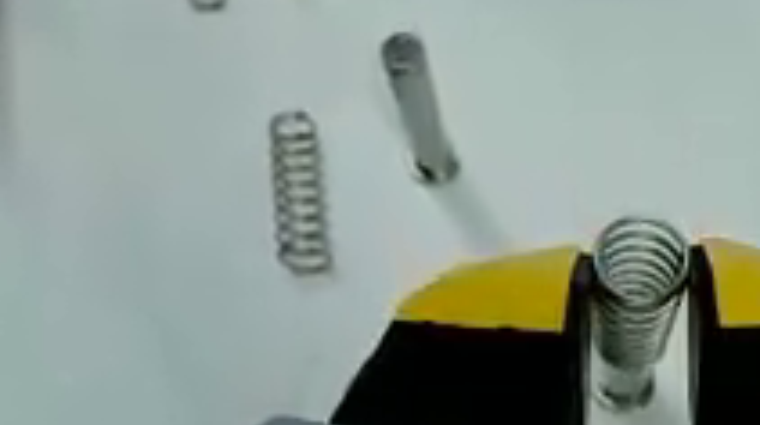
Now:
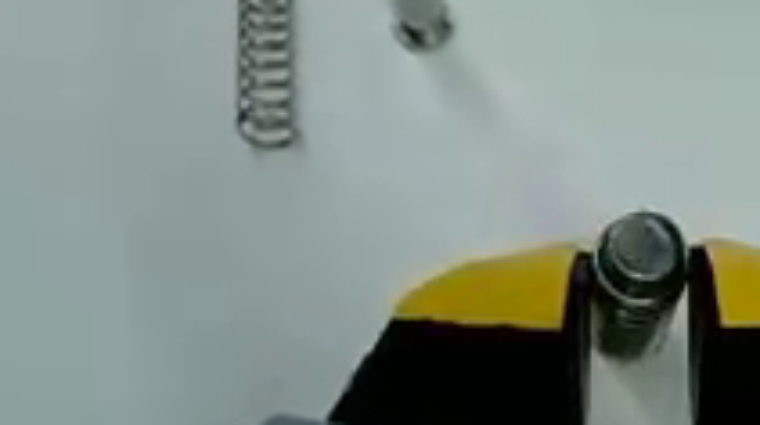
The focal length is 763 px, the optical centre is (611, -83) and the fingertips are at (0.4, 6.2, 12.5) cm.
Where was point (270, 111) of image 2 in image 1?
[305, 241]
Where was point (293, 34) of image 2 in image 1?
[320, 173]
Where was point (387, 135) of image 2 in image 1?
[408, 258]
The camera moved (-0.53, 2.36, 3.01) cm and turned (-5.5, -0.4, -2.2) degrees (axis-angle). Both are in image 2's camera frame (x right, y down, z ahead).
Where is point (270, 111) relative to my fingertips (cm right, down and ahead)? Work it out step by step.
Match in image 1: (305, 241)
Lens distortion: too large to triangulate
Estimated depth ≈ 18.0 cm
Right of the camera ≈ -8.9 cm
Down from the camera ≈ 5.1 cm
Offset = (right, down, depth) - fingertips = (-8.9, 5.1, 18.0) - (0.4, 6.2, 12.5) = (-9.3, -1.1, 5.5) cm
Between the fingers? no
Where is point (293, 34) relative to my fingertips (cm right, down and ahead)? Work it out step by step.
Match in image 1: (320, 173)
Lens distortion: too large to triangulate
Estimated depth ≈ 20.0 cm
Right of the camera ≈ -9.0 cm
Down from the camera ≈ 3.3 cm
Offset = (right, down, depth) - fingertips = (-9.0, 3.3, 20.0) - (0.4, 6.2, 12.5) = (-9.4, -2.9, 7.5) cm
Between the fingers? no
